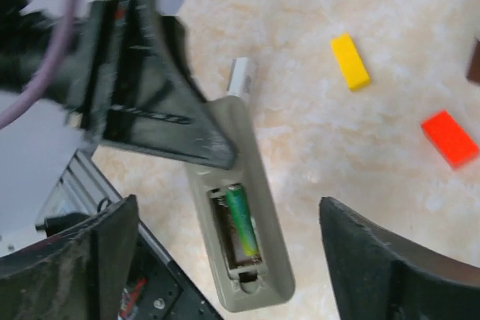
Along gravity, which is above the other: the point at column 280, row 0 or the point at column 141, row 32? The point at column 141, row 32
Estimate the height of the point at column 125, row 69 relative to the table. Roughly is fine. 27 cm
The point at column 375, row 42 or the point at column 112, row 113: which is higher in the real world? The point at column 112, row 113
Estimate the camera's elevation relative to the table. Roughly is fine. 38 cm
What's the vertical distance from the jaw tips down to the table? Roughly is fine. 26 cm
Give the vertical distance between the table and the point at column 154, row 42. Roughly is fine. 26 cm
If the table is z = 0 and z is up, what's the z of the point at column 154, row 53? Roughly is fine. 26 cm
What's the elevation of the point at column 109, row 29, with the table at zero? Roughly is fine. 28 cm
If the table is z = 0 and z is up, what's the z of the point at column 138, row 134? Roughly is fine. 25 cm
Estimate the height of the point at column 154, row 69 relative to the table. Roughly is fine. 25 cm
